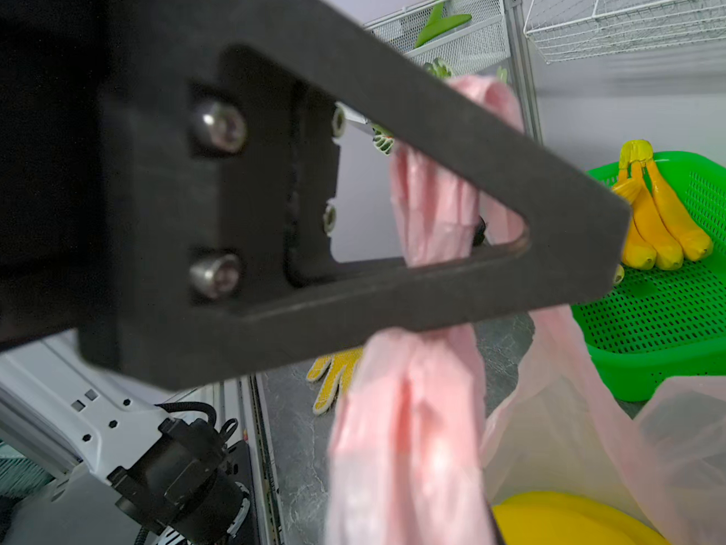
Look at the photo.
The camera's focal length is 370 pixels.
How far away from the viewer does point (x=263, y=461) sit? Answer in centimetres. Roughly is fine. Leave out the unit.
52
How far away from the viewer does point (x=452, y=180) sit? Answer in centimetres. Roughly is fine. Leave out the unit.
6
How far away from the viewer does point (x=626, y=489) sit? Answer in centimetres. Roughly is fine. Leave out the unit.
17
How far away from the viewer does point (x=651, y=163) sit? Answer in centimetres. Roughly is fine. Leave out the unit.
48
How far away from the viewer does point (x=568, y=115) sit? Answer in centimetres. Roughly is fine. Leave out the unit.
68
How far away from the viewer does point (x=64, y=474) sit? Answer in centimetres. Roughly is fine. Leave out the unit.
66
